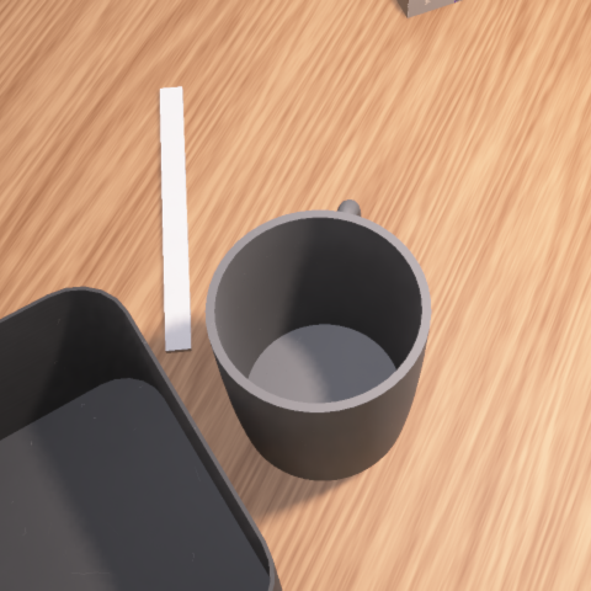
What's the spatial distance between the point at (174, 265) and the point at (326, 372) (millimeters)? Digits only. 109
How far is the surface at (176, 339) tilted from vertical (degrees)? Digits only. 90
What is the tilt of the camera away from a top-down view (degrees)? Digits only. 27
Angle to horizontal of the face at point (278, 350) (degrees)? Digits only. 0
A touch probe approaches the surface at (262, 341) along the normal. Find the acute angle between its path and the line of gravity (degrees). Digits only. 85
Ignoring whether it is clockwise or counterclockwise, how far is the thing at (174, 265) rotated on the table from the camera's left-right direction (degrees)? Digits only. 85
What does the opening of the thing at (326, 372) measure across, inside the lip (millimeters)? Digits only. 89
